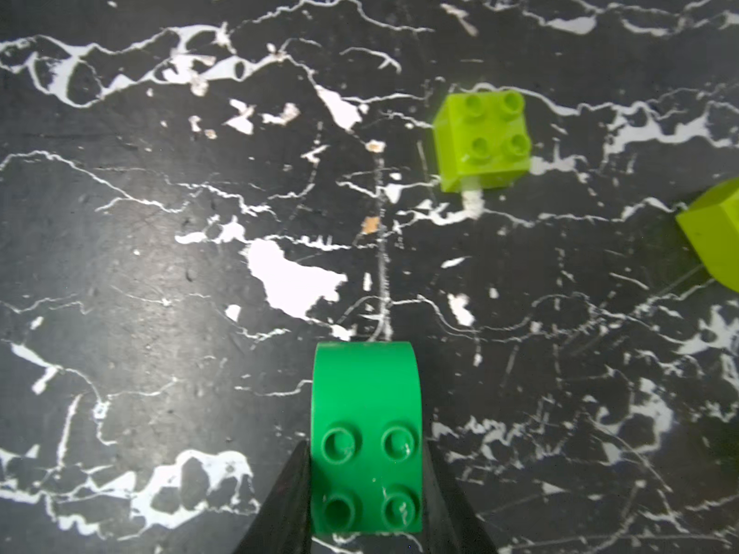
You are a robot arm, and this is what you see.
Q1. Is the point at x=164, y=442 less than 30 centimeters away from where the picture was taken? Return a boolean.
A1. true

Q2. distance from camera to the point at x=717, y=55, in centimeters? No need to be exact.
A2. Its depth is about 17 centimeters.

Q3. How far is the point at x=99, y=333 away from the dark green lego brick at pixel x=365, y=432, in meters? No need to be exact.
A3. About 0.10 meters, straight-line.

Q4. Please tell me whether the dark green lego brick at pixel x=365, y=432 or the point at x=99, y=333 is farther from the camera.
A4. Probably the point at x=99, y=333.

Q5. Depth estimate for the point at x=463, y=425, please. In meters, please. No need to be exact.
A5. It's about 0.13 meters away.

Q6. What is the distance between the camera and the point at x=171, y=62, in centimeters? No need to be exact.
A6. The depth is 13 centimeters.

